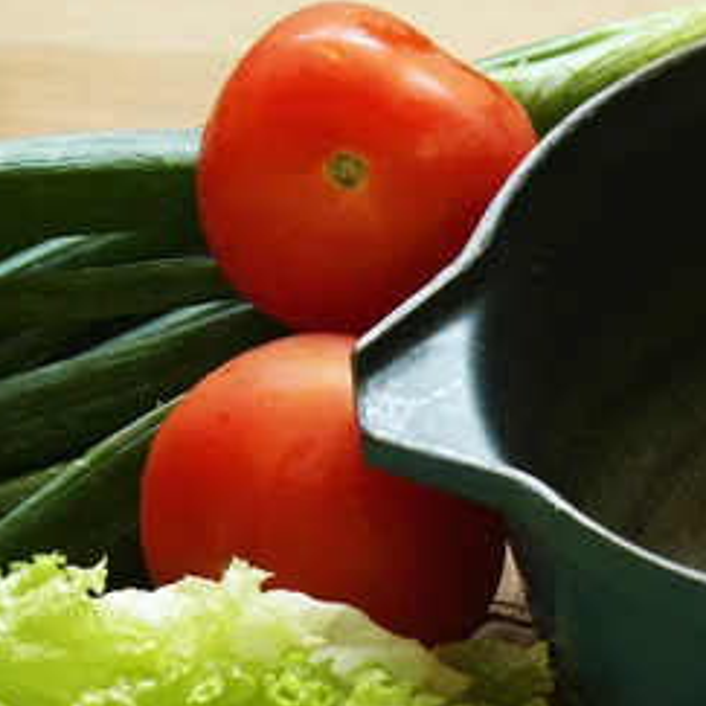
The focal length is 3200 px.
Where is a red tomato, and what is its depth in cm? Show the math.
Pixel: (309, 498)
Edge pixels: (167, 416), (492, 597)
Apparent size = sqrt((492 - 167)^2 + (597 - 416)^2) = 372 px
Real size ≈ 7.4 cm
Depth = focal length * real size / apparent size = 3200 * 7.4 / 372 = 63.7 cm
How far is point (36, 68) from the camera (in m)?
0.808
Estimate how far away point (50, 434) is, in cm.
70.3
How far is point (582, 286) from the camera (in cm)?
64.9
